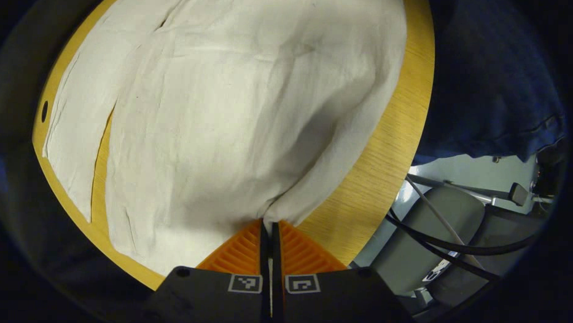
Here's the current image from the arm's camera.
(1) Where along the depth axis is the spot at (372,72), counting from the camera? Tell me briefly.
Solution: 12.9 centimeters or so.
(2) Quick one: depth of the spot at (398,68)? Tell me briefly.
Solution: Depth: 12.5 centimeters.
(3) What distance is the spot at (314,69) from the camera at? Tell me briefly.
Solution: Maybe 13.0 centimeters.
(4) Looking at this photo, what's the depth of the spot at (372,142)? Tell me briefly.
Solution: Approximately 13.8 centimeters.
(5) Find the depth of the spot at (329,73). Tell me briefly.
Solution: Around 13.0 centimeters.
